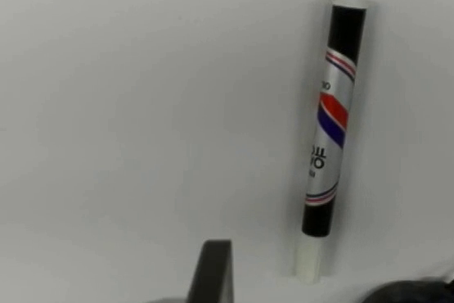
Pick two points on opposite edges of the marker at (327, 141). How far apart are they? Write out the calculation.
Actual size ~ 14.6 cm
Opposite edges: (306, 280), (349, 5)
Size in the image = sqrt((349 - 306)**2 + (280 - 5)**2) = 278 px
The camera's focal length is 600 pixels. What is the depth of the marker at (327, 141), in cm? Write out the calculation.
Distance = focal length * actual size / size in the image = 600 * 14.6 / 278 = 31.5 cm
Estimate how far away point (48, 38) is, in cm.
29.0
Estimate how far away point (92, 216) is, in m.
0.323
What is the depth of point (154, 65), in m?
0.294
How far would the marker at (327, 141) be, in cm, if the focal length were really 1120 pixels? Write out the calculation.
Distance = focal length * actual size / size in the image = 1120 * 14.6 / 278 = 58.8 cm
